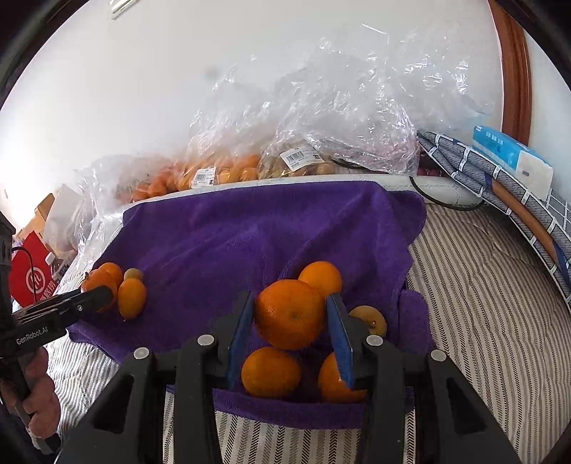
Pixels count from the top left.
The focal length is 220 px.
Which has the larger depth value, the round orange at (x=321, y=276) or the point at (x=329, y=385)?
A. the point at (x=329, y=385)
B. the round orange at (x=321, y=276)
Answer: B
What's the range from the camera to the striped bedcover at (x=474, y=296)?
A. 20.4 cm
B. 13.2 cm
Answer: B
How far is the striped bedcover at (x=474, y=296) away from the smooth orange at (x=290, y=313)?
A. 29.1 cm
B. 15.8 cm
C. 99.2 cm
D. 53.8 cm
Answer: B
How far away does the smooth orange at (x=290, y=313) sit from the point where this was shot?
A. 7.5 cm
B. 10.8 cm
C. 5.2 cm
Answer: B
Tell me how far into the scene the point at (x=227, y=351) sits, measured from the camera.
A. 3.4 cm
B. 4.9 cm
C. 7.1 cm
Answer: C
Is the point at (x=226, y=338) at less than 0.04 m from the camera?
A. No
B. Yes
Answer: A
